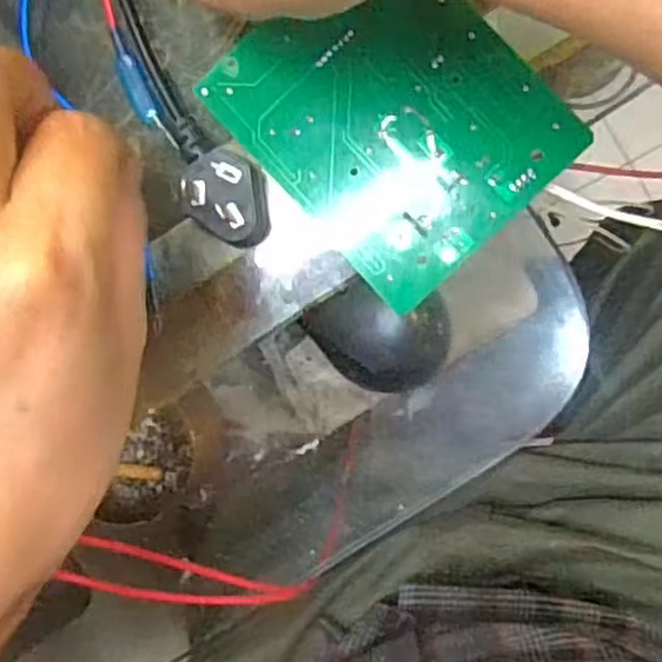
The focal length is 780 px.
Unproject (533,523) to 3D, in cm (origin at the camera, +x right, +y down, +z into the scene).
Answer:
(12.8, 12.2, 50.0)

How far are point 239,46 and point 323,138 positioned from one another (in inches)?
1.87

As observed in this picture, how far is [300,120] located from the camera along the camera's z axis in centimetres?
27.7

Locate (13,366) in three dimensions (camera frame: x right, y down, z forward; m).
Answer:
(-0.078, 0.009, 0.194)

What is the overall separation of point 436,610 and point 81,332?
0.319m

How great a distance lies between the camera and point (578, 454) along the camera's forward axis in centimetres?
54.6

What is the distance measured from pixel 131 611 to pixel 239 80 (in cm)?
102.0

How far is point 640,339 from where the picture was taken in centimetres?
54.9

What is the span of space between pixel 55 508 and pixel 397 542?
0.326 m

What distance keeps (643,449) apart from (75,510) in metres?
0.414

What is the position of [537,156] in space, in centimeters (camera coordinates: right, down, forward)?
(7.2, -6.1, 26.6)

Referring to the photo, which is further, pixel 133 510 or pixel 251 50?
pixel 133 510

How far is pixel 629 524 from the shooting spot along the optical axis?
48.9cm

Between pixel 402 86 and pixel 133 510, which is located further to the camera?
pixel 133 510

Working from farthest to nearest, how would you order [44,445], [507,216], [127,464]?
[127,464] → [507,216] → [44,445]

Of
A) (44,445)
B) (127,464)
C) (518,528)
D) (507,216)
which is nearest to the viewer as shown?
(44,445)

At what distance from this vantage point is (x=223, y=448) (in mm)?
424

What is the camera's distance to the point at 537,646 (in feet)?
1.228

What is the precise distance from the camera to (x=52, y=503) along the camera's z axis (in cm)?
21.3

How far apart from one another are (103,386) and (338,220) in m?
0.106

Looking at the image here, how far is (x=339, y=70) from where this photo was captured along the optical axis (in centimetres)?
27.5

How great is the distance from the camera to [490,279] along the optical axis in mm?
404
